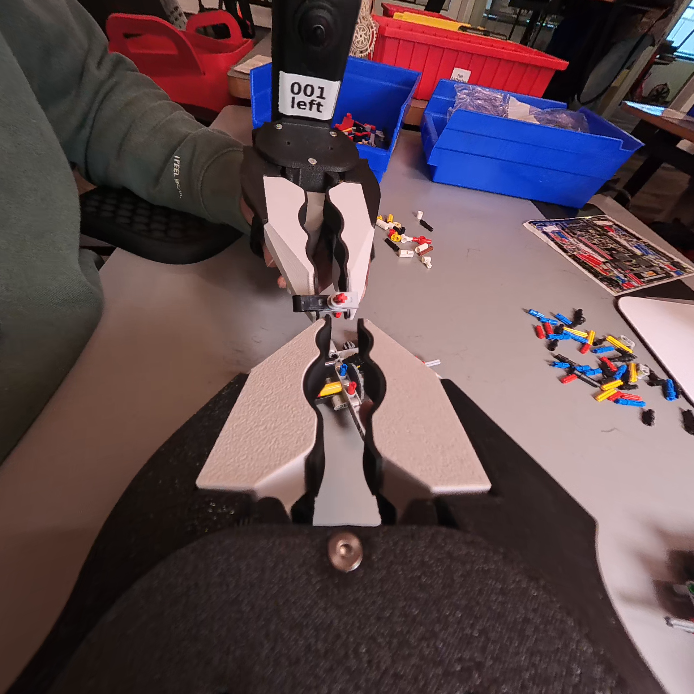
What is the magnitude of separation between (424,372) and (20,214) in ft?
0.900

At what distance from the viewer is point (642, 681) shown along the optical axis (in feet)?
0.131

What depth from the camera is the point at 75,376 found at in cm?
20.3

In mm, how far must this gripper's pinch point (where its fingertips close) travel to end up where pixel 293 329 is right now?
113

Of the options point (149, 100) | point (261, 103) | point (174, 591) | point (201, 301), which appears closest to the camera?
point (174, 591)

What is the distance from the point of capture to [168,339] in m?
0.232

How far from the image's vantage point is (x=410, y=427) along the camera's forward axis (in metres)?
0.077

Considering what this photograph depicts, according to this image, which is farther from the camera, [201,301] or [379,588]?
[201,301]

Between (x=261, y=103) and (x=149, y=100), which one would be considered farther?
(x=261, y=103)

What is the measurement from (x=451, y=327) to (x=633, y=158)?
4706 millimetres

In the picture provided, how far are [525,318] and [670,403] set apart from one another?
0.136 metres

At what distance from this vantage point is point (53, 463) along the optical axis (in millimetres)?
169

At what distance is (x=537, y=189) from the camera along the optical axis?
48.3cm

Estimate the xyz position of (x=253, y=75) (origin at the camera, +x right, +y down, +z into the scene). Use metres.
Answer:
(-0.125, -0.362, 0.388)

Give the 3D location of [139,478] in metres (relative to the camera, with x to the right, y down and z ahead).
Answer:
(-0.046, 0.029, 0.065)

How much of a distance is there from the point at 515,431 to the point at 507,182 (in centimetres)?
44.4

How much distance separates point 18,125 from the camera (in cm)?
19.2

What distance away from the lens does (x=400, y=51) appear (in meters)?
0.607

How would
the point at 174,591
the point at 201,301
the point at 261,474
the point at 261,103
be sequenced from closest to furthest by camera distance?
1. the point at 174,591
2. the point at 261,474
3. the point at 201,301
4. the point at 261,103

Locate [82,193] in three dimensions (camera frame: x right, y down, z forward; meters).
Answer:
(-0.282, -0.164, 0.310)

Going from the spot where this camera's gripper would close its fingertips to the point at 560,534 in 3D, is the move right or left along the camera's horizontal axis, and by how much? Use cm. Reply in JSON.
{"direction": "right", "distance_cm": 4.1}

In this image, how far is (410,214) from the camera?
41.3cm

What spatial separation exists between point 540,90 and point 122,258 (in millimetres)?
913

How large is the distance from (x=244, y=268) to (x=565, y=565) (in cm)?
30.8

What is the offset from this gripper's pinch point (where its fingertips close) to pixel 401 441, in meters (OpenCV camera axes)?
(0.014, 0.038, -0.079)

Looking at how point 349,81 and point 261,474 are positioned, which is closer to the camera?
point 261,474

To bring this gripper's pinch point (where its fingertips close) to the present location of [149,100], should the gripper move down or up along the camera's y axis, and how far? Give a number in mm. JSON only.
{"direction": "up", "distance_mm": 229}
